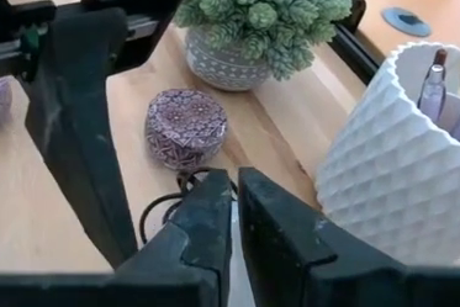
gripper to the round purple tin at x=185, y=126: go left or go right?
[A] right
[B] left
B
By how much should the gripper move forward to bring its tips level with the round purple tin at x=185, y=126?
[A] 17 cm
[B] 9 cm
A
